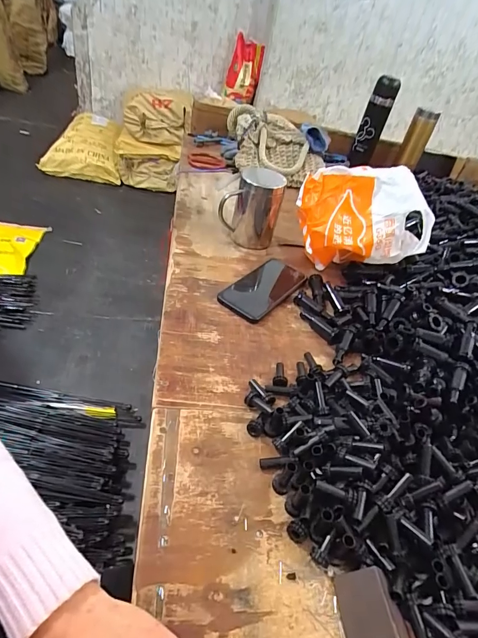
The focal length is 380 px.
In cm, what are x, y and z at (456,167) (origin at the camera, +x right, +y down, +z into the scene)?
(65.1, -45.3, 114.2)

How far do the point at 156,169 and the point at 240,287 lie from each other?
5.452ft

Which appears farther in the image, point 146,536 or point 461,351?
point 461,351

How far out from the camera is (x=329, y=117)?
7.976 feet

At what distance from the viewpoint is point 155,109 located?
1975mm

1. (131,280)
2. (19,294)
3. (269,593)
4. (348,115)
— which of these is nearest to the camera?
(269,593)

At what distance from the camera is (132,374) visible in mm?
1268

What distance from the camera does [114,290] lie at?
1.577 m

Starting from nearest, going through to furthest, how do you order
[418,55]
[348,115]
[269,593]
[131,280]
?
[269,593] < [131,280] < [418,55] < [348,115]

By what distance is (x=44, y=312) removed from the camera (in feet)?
4.725

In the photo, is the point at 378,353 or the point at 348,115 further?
the point at 348,115

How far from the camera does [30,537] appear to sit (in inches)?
11.18

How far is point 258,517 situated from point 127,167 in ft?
7.119

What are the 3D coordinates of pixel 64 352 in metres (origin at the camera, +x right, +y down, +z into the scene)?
(-0.609, 0.118, 1.327)

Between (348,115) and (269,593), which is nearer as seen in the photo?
(269,593)

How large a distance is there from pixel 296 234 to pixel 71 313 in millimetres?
1013

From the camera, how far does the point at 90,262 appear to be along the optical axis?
1.675 meters

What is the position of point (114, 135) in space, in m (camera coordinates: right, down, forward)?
(-0.702, -1.037, 2.153)

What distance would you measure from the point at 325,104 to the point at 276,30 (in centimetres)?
48.4

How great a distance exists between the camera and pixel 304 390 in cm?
45.6

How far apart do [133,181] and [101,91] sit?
0.611 meters

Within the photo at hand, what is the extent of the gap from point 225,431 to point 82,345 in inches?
42.21

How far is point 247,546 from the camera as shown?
0.330 meters
